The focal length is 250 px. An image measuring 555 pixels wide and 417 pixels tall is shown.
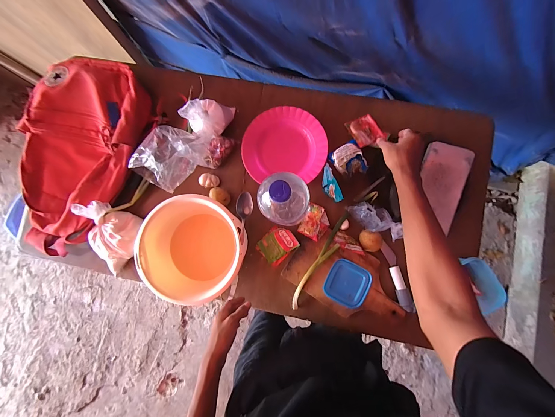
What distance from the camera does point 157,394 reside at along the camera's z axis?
4.429ft

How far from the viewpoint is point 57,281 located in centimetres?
145.5

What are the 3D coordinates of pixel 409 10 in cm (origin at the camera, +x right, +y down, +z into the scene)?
(34.2, -51.3, 63.8)

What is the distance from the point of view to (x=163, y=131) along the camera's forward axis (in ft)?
1.68

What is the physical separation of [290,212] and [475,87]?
0.93m

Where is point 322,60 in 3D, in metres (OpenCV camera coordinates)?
(0.156, -0.516, 0.861)

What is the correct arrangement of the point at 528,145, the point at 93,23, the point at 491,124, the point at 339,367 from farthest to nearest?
1. the point at 528,145
2. the point at 93,23
3. the point at 491,124
4. the point at 339,367

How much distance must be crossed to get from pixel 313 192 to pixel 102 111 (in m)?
0.59

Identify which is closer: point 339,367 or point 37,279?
point 339,367

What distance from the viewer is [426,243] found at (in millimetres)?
376

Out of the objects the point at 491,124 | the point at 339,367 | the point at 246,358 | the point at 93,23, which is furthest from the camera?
the point at 93,23

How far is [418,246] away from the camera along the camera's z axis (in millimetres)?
384

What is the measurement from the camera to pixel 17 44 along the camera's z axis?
3.696ft

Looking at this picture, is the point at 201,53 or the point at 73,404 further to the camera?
the point at 73,404

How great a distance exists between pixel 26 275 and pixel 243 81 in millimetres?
1731

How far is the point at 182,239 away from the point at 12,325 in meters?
1.63

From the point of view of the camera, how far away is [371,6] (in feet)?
2.11

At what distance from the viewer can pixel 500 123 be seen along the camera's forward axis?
41.13 inches

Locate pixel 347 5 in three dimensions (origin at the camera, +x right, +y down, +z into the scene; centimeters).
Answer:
(18.5, -53.5, 65.0)

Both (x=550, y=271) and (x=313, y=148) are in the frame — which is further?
(x=550, y=271)

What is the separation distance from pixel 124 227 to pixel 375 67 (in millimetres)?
924

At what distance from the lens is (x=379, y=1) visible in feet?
2.06

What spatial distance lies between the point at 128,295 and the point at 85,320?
276 millimetres
